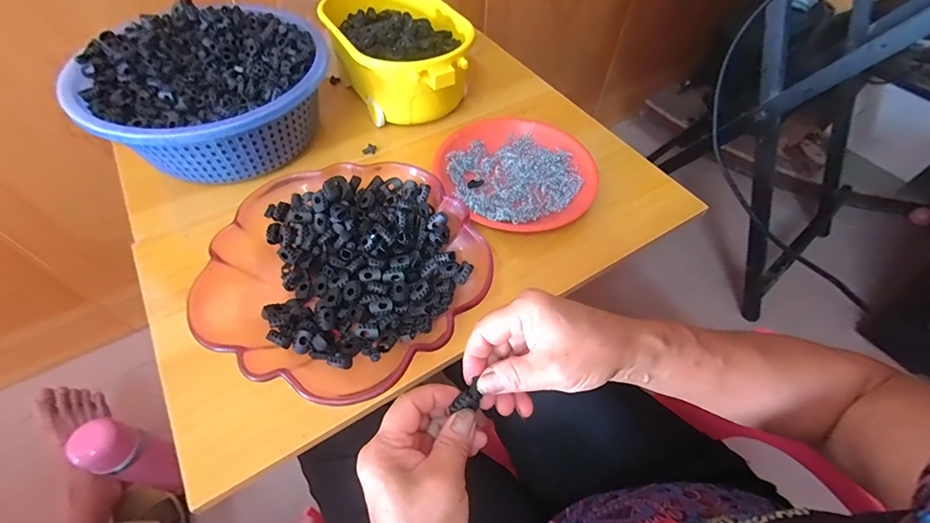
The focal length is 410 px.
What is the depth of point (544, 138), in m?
0.502
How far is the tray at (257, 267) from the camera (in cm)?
39.6
